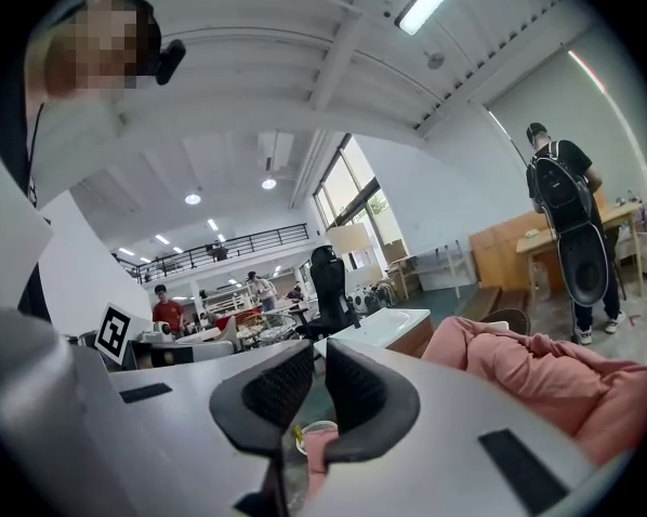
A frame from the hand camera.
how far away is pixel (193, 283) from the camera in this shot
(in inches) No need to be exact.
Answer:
about 212 in
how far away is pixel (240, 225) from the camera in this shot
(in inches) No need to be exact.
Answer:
about 247 in
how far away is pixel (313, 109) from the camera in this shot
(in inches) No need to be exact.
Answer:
about 54 in
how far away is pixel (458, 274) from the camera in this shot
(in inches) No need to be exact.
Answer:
about 86 in
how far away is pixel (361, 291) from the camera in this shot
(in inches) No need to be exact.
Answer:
about 120 in
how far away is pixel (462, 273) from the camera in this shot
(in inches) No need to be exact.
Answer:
about 83 in
